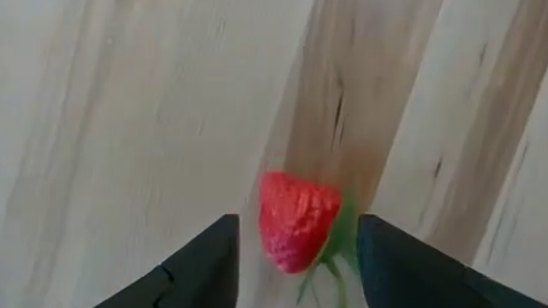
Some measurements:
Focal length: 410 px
please estimate depth for the point at (512, 301)
=> 6.2 cm
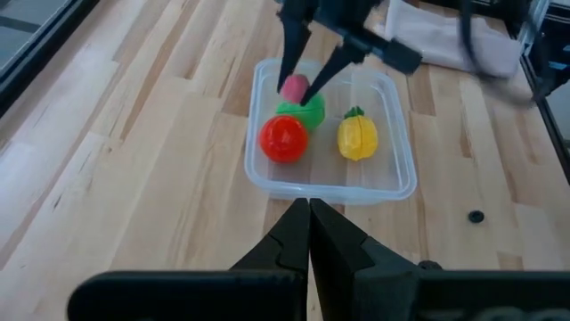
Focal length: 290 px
please estimate depth for the point at (468, 188)
=> 37.6 cm
